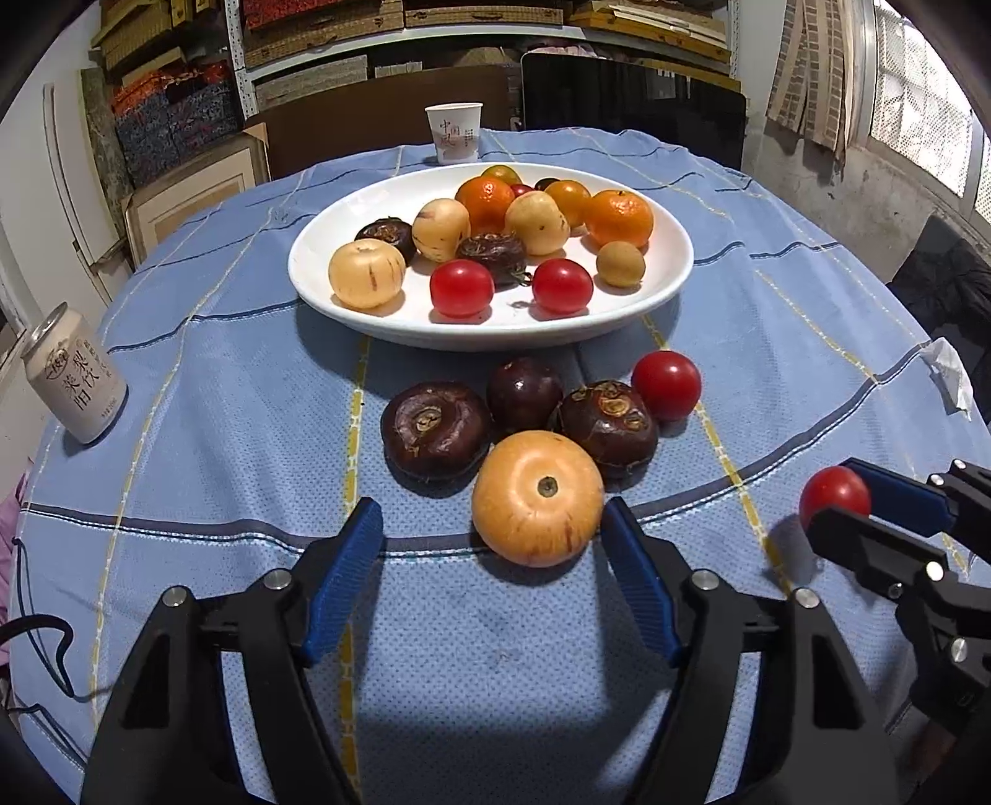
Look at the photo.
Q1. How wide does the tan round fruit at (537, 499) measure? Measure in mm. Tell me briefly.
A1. The tan round fruit at (537, 499) is roughly 40 millimetres across.

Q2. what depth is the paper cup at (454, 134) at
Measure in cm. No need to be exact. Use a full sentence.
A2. Seen from the camera, the paper cup at (454, 134) lies at a depth of 38 centimetres.

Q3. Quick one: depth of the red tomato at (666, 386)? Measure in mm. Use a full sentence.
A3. The red tomato at (666, 386) has a depth from the camera of 141 millimetres.

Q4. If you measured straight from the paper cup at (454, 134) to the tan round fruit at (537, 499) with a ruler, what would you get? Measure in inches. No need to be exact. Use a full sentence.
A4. A string stretched from the paper cup at (454, 134) to the tan round fruit at (537, 499) would measure 18 inches.

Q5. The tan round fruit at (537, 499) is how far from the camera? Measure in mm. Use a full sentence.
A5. The depth of the tan round fruit at (537, 499) is 108 millimetres.

